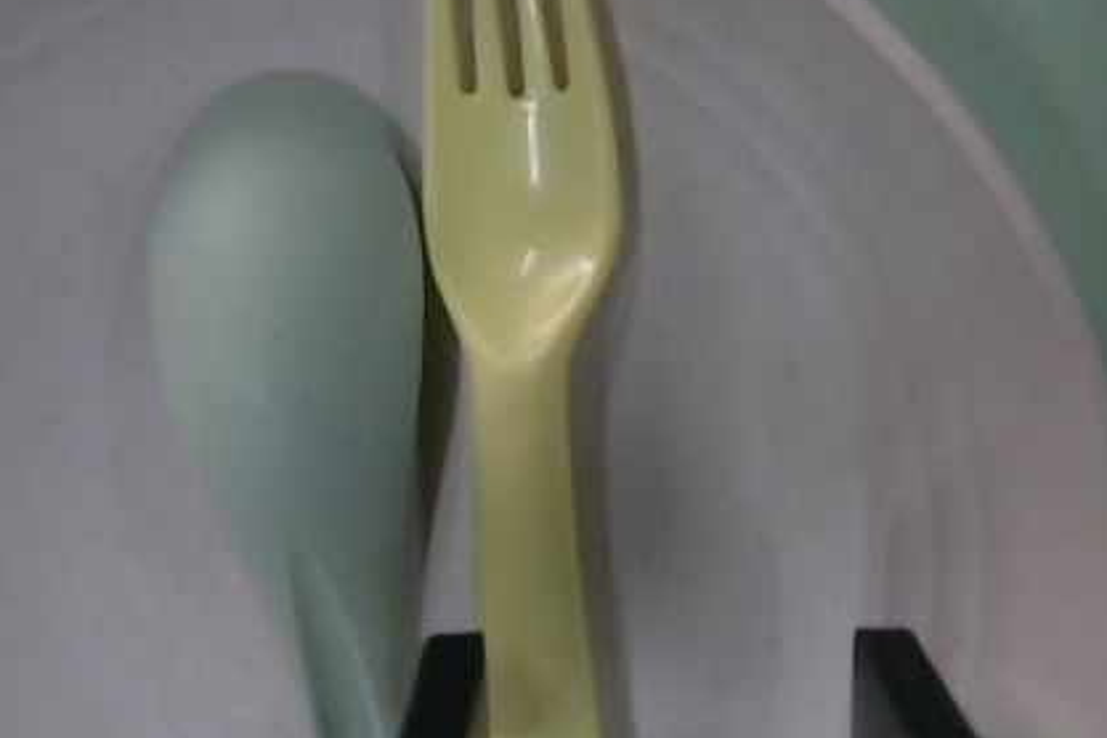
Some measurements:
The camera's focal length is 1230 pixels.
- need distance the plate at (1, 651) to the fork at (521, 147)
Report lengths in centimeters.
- Roughly 10.3 centimeters in a straight line.
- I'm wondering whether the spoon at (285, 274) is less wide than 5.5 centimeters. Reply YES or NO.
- YES
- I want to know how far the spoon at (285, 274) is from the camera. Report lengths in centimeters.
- Somewhere near 15.4 centimeters.
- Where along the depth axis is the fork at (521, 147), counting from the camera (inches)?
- The depth is 6.2 inches.
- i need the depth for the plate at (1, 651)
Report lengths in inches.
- Maybe 6.8 inches.
